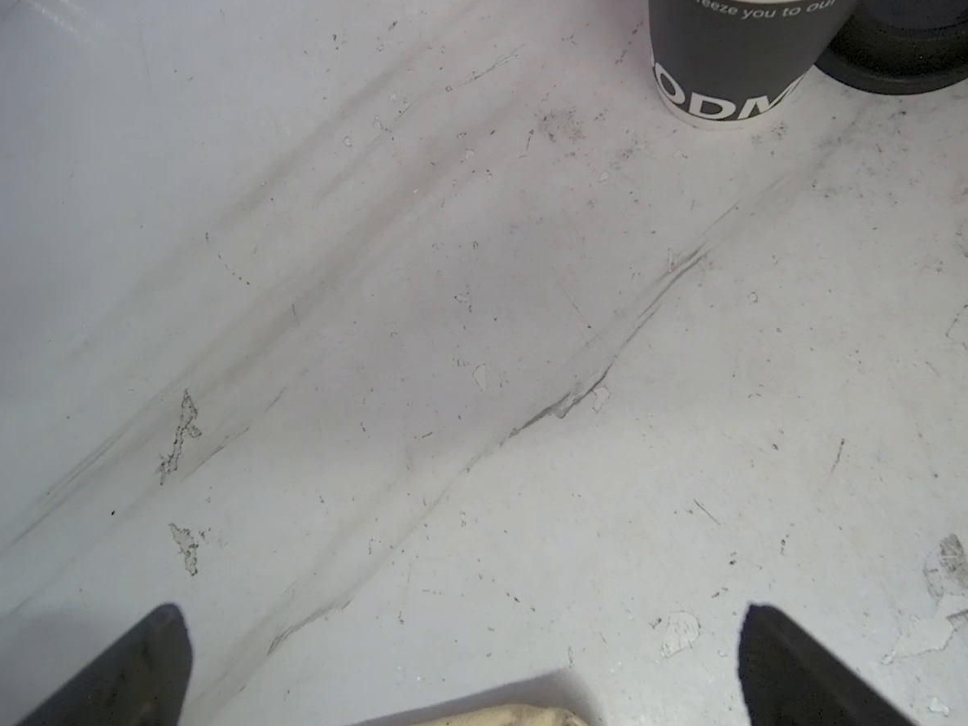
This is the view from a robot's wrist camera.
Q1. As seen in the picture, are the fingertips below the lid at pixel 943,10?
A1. Yes

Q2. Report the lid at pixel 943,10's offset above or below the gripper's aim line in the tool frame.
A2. 95mm up

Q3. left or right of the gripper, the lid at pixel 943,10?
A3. Right

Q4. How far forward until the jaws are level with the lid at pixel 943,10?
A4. Approximately 188mm

